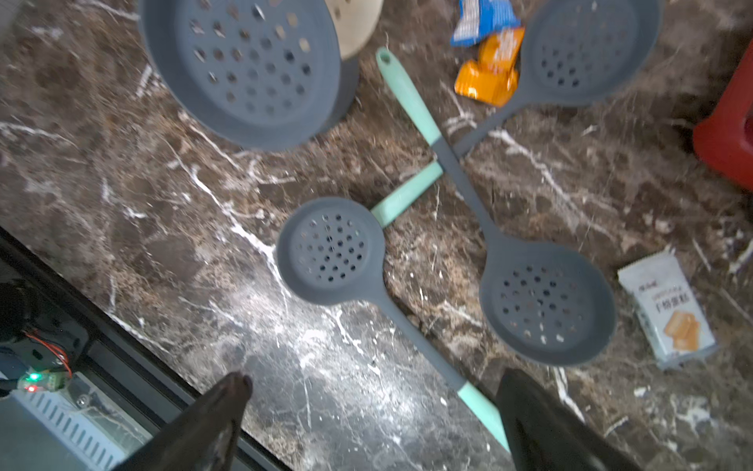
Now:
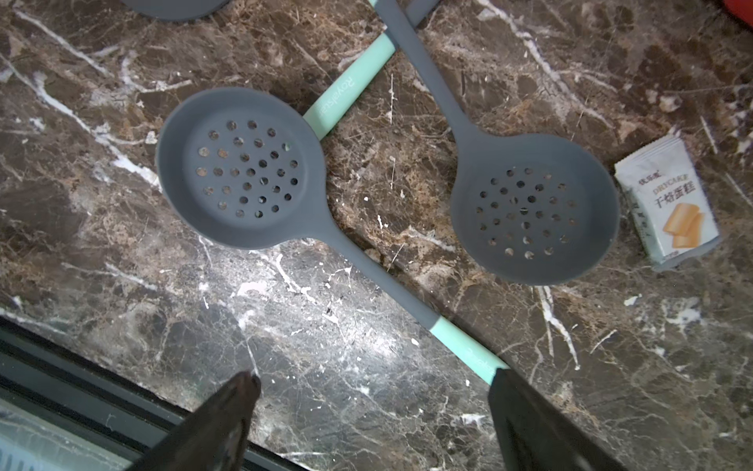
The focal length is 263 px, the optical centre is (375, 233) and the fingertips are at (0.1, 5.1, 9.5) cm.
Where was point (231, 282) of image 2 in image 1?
[300, 327]
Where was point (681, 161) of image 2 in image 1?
[676, 275]
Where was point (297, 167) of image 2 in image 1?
[363, 247]
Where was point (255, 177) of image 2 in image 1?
[333, 252]
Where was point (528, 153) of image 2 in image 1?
[544, 255]
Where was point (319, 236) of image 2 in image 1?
[372, 300]
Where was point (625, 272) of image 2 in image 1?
[633, 364]
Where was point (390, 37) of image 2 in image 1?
[439, 163]
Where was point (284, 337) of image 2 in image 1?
[335, 380]
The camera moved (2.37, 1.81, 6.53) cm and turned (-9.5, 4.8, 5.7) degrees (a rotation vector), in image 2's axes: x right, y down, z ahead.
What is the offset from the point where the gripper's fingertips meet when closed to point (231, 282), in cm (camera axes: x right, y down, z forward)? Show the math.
Match in image 1: (300, 327)
Lens distortion: small
Without the rotation = (300, 327) rotated by (9.5, -4.8, -5.7) degrees = (287, 290)
Parallax in x = 287 - 231 = 56 px
Pixels from centre = 287 - 375 = -88 px
Depth = (focal length * move right - pixels from centre * move ahead) / parallax = (263 * 2.37 - (-88) * 6.53) / 56 = (623.31 - (-574.64)) / 56 = 1197.95 / 56 = 21.4 cm
Right of the camera ≈ -11.7 cm
Down from the camera ≈ 3.7 cm
Offset = (right, down, depth) - fingertips = (-11.7, 3.7, 21.4) - (0.1, 5.1, 9.5) = (-11.8, -1.4, 11.9) cm
Between the fingers? no
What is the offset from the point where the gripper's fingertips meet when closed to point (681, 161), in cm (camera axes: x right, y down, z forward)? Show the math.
Match in image 1: (676, 275)
Lens distortion: small
Without the rotation = (676, 275) rotated by (9.5, -4.8, -5.7) degrees = (629, 203)
Parallax in x = 629 - 681 = -52 px
Pixels from centre = 629 - 375 = 254 px
Depth = (focal length * move right - pixels from centre * move ahead) / parallax = (263 * 2.37 - 254 * 6.53) / (-52) = (623.31 - 1658.62) / (-52) = -1035.31 / (-52) = 19.9 cm
Right of the camera ≈ 23.3 cm
Down from the camera ≈ -5.1 cm
Offset = (right, down, depth) - fingertips = (23.3, -5.1, 19.9) - (0.1, 5.1, 9.5) = (23.2, -10.2, 10.4) cm
Between the fingers? no
